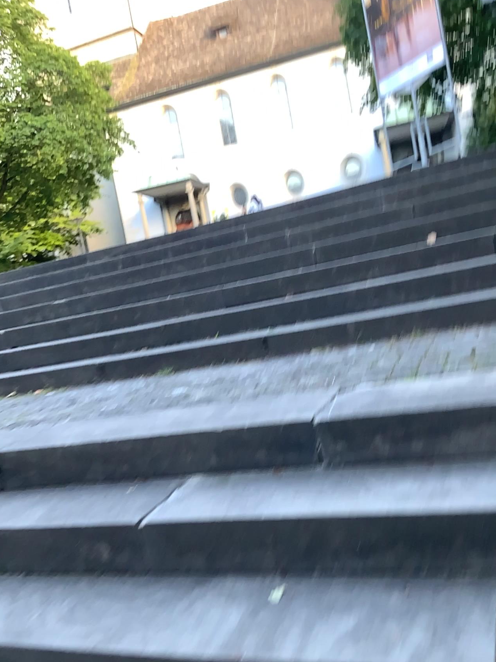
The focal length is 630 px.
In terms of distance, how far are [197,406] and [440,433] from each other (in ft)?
3.56

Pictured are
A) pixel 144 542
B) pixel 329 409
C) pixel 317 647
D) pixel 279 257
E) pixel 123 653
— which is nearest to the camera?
pixel 317 647

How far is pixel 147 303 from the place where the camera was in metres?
4.65

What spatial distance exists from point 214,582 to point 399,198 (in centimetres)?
383

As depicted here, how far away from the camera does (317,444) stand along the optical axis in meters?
1.78

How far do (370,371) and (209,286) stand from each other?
211 cm

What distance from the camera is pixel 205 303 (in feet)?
14.1

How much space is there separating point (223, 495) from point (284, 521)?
11.6 inches

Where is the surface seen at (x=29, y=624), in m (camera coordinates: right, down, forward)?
(-0.54, 0.73, 1.55)

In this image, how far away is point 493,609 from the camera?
4.05 ft

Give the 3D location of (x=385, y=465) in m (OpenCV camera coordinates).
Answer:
(0.37, 0.36, 1.70)

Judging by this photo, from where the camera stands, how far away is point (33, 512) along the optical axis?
196cm

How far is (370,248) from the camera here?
4191 millimetres

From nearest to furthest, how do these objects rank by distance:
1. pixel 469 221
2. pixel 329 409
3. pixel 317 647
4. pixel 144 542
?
pixel 317 647 → pixel 144 542 → pixel 329 409 → pixel 469 221

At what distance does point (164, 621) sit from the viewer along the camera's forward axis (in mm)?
1437

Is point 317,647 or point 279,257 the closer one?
point 317,647

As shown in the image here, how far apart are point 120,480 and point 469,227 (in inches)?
113

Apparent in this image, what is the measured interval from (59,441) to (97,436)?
0.16 metres

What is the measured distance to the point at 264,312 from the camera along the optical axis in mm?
3826

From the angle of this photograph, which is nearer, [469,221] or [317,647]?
[317,647]

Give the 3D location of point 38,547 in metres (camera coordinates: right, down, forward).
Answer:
(-0.60, 0.62, 1.78)

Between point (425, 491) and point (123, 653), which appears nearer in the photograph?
point (123, 653)

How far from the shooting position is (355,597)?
137 centimetres
